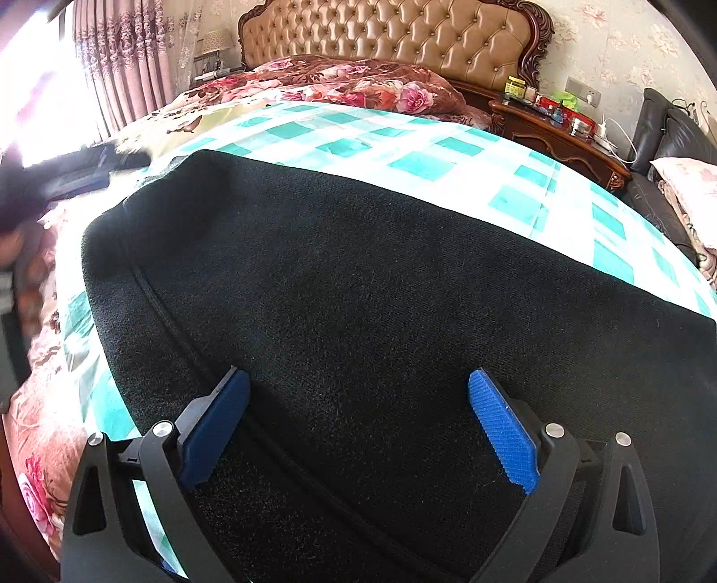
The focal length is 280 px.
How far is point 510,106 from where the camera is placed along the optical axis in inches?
27.66

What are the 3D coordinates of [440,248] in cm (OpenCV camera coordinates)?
(4.7, -2.9, 15.5)

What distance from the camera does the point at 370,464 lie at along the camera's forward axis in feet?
0.292

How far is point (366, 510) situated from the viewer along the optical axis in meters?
0.077

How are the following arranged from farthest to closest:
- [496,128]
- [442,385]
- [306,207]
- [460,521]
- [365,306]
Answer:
[496,128] > [306,207] > [365,306] > [442,385] > [460,521]

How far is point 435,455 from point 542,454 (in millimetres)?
45

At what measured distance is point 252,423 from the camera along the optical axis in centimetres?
9.6

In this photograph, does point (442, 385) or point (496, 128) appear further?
point (496, 128)

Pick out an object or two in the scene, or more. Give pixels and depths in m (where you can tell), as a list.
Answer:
- nightstand [559, 134]: 0.633 m
- black pants [381, 292]: 0.141 m
- headboard [395, 40]

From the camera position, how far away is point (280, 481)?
8.1 centimetres

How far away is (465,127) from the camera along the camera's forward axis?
0.399 meters

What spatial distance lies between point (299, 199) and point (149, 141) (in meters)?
0.576

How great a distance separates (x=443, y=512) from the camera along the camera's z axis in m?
0.076

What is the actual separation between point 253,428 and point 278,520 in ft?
0.127

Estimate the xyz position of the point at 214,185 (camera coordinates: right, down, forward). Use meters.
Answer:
(-0.127, -0.098, 0.202)

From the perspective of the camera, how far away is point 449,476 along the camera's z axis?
85mm

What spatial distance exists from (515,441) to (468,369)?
1.94 inches

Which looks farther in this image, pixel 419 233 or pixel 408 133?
pixel 408 133
